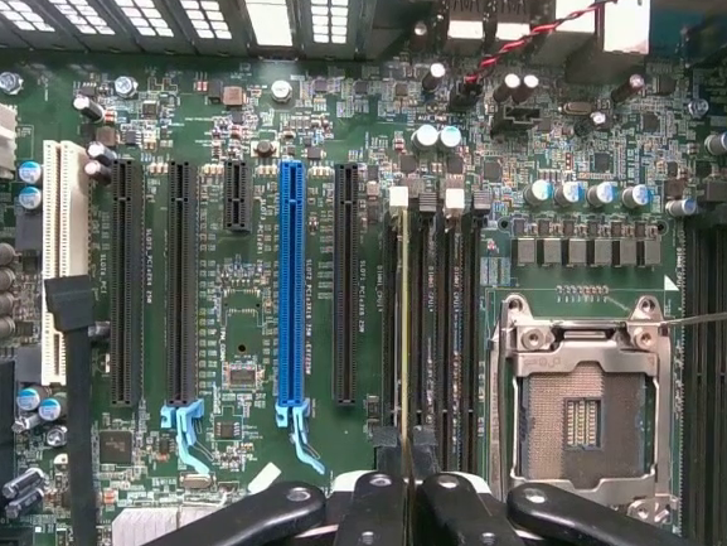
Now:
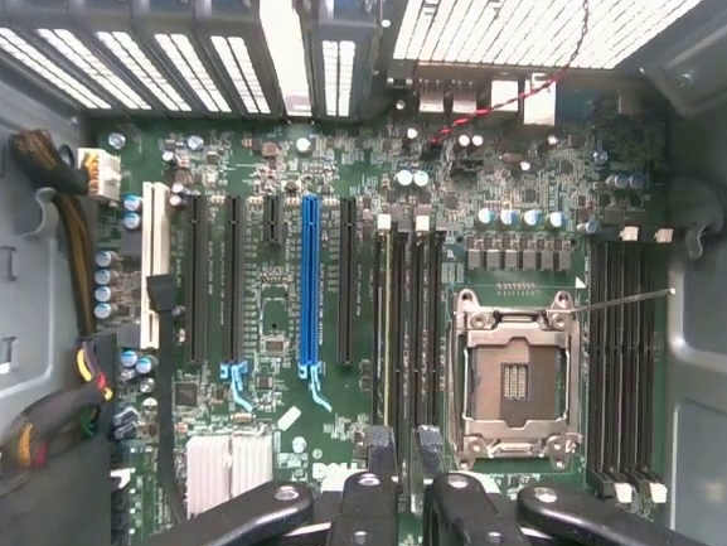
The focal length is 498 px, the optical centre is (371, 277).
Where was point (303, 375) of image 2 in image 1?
[282, 421]
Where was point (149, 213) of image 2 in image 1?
[53, 186]
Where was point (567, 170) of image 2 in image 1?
[652, 127]
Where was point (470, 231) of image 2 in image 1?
[519, 212]
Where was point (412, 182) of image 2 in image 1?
[438, 141]
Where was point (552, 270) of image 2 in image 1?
[633, 266]
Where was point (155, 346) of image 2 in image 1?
[62, 381]
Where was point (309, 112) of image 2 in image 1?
[289, 41]
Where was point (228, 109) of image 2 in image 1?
[169, 32]
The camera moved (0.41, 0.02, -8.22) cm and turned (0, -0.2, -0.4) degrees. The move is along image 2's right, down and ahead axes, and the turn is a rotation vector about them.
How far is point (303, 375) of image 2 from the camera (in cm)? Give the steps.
Match in image 1: (282, 421)
Lens distortion: small
Without the rotation = (282, 421) rotated by (0, 0.2, 0.4) degrees = (283, 420)
Disparity in y = 420 − 375 = 45 px
Pixels from centre = 420 − 277 = 143 px
Depth = (focal length × move down − pixels from centre × move ahead) / disparity = (498 × 0.02 − 143 × (-8.22)) / 45 = (9.96 − (-1175.46)) / 45 = 1185.42 / 45 = 26.3 cm
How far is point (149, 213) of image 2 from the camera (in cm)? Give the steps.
Match in image 1: (53, 186)
Lens distortion: small
Without the rotation = (53, 186) rotated by (0, 0.2, 0.4) degrees = (56, 184)
Disparity in x = 56 − 149 = -93 px
Pixels from centre = 56 − 371 = -315 px
Depth = (focal length × move right − pixels from centre × move ahead) / disparity = (498 × 0.41 − (-315) × (-8.22)) / (-93) = (204.18 − 2589.3) / (-93) = -2385.12 / (-93) = 25.6 cm
